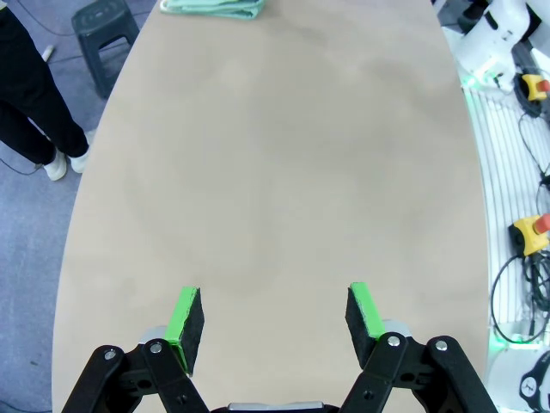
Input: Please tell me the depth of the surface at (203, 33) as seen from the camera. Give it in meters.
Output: 0.459 m
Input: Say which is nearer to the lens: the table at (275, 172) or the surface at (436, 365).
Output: the surface at (436, 365)
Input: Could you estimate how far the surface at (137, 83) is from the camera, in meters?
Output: 0.420 m
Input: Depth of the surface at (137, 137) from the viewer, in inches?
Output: 15.5 in
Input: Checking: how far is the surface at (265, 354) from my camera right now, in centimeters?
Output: 33.4 cm
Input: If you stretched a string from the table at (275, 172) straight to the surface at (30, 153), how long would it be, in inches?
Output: 48.2 in
